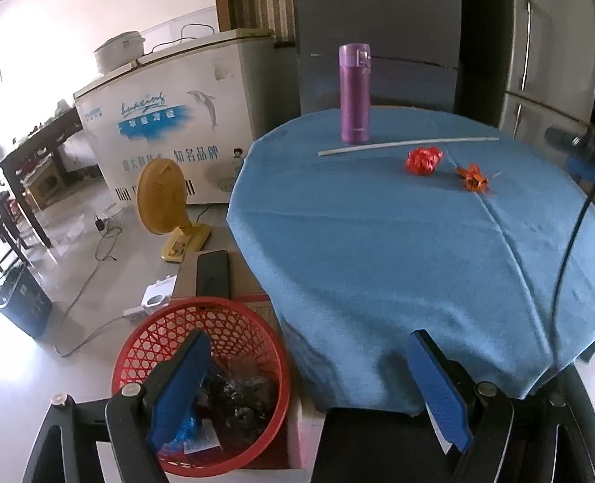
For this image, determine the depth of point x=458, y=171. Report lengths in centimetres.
45.3

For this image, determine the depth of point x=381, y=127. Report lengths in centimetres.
64.3

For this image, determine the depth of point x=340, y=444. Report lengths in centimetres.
23.9

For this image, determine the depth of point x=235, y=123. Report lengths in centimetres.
108.2

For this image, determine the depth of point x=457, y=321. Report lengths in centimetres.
24.5

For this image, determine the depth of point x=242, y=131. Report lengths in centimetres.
110.6

